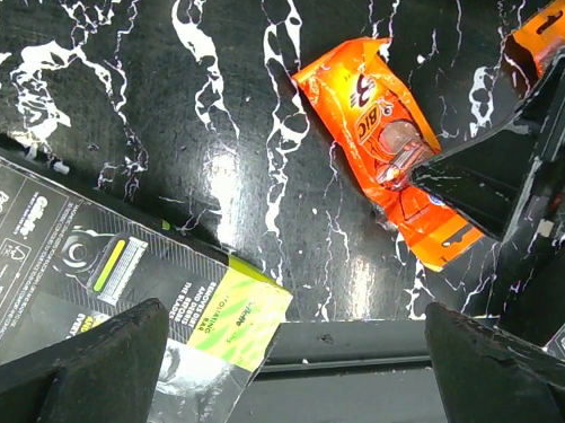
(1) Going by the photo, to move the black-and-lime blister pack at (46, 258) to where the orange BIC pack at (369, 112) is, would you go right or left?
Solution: Right.
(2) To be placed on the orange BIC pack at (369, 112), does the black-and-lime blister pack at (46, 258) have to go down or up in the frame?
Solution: Up.
